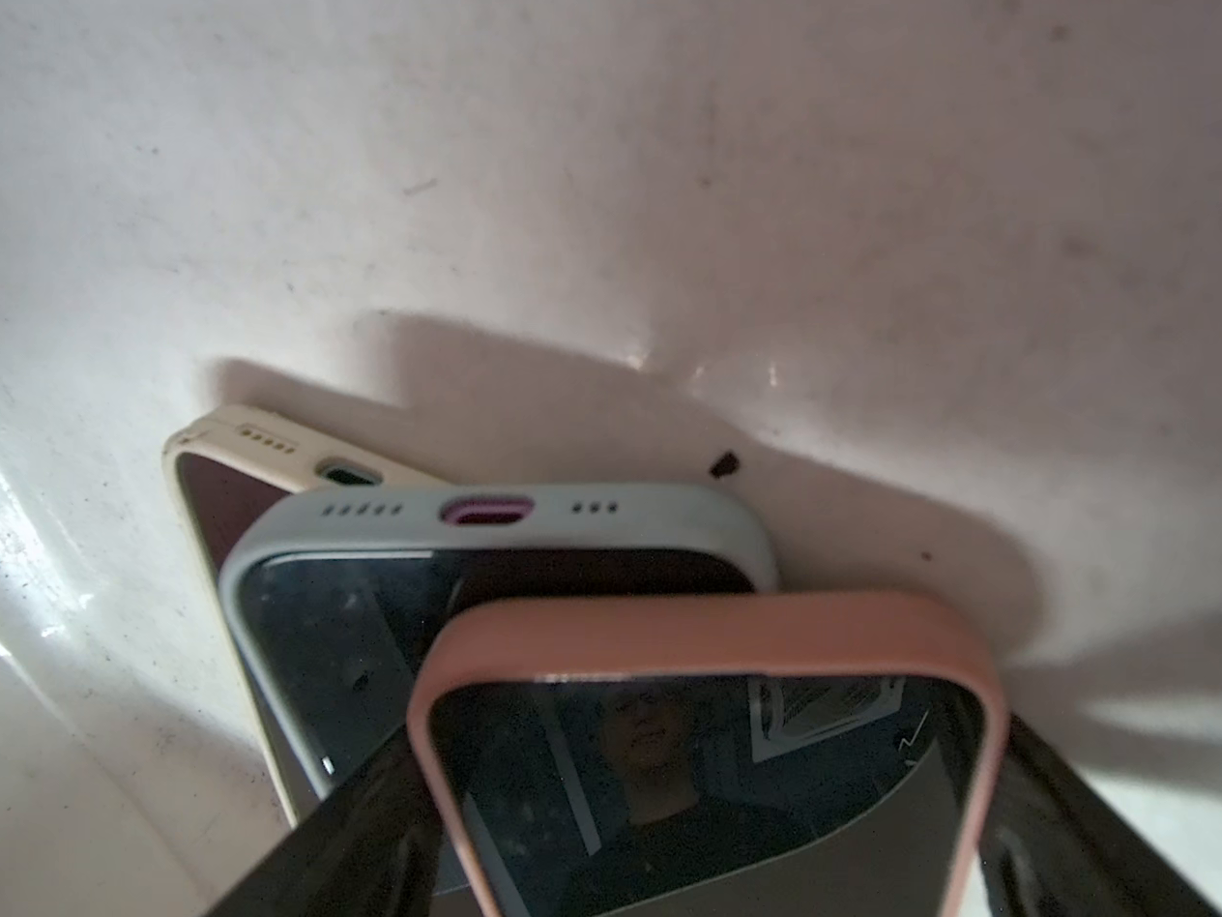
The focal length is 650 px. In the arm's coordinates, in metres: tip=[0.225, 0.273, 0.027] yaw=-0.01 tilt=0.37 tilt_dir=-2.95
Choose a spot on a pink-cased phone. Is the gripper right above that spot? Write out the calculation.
Pink-cased phone: at (704, 824)
Going straight down, the gripper lands at: (701, 757)
Gap right in the picture ~ 0.004 m
Gap up in the picture ~ -0.001 m
Picture right, in the arm's axes = (cos(yaw), sin(yaw)) = (cos(-0.01), sin(-0.01)) = (1.000, -0.010)
Picture up, in the arm's axes = (-sin(yaw), cos(yaw)) = (0.010, 1.000)
Move = gap right * picture right + gap up * picture up = 0.004 * (1.000, -0.010) + (-0.001) * (0.010, 1.000) = (0.004, -0.001) m
Target = tip + move = (0.225, 0.273) + (0.004, -0.001) = (0.229, 0.272) m
Distance to move = sqrt(0.004**2 + (-0.001)**2) = 0.004 m
Lined up (within 0.02 m)? 0.004 < 0.02, so yes
